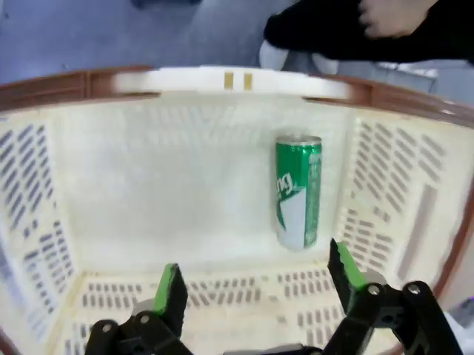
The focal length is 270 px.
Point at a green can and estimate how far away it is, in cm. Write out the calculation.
Position in the image: (299, 191)
Endpoints: (276, 193), (319, 193)
Size in pixels = 319 − 276 = 43 px
Physical size ≈ 5.0 cm
Distance from the camera = focal length × physical size / size in pixels = 270 × 5.0 / 43 = 31.4 cm
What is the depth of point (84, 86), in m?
0.083
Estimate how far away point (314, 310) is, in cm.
28.5
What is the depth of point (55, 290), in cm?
23.6
